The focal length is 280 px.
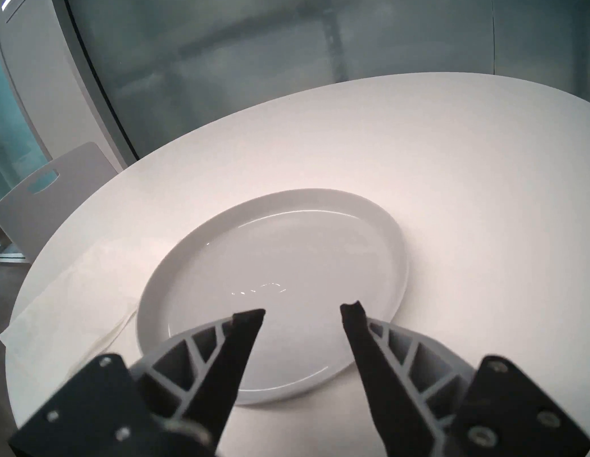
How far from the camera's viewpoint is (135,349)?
17.7 cm

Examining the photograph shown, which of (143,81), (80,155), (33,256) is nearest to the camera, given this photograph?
(33,256)

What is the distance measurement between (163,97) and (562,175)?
1.172 meters

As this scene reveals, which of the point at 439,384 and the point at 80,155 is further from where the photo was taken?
the point at 80,155

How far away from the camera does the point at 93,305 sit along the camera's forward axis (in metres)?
0.227

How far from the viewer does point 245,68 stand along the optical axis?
0.881m

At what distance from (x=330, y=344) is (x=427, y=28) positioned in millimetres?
876

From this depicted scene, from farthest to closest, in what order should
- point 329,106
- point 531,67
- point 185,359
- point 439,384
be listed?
point 531,67 > point 329,106 > point 185,359 > point 439,384

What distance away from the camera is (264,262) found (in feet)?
0.696

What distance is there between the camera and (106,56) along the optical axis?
3.020 feet

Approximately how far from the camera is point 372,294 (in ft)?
0.529

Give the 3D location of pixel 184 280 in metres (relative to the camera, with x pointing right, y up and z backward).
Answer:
(-0.089, -0.041, -0.219)

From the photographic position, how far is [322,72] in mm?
835

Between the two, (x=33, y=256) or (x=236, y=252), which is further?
(x=33, y=256)

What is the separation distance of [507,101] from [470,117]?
0.320ft

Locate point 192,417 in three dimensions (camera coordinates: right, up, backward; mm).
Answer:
(-24, -45, -59)

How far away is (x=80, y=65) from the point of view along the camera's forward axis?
35.39 inches

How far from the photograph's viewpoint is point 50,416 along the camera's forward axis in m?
0.045

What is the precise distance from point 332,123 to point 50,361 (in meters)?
0.474

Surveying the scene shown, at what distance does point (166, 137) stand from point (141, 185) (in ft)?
2.504

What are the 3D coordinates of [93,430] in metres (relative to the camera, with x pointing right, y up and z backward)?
(-0.040, -0.039, -0.044)

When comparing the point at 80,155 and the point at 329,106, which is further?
the point at 80,155

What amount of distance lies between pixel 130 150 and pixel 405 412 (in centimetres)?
136.5
